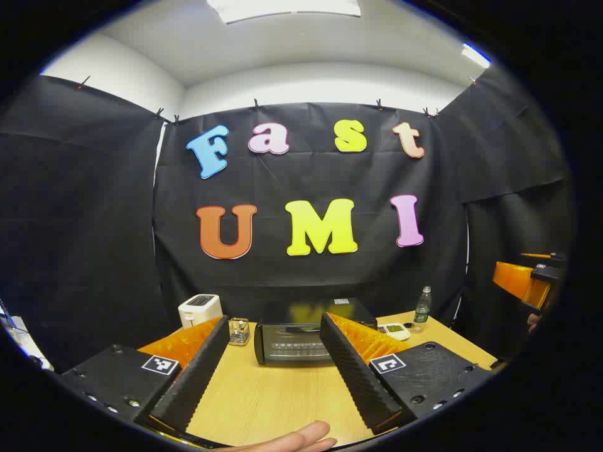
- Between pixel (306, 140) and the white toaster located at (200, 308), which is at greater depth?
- That's pixel (306, 140).
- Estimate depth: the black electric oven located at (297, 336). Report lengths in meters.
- It's 0.447 m away.
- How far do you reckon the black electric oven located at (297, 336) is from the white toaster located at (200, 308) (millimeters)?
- Around 366 mm.
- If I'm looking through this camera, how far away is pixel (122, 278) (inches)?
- 23.5 in.
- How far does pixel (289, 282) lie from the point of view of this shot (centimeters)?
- Approximately 87.5 cm.
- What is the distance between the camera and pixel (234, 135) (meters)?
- About 0.952 m from the camera.
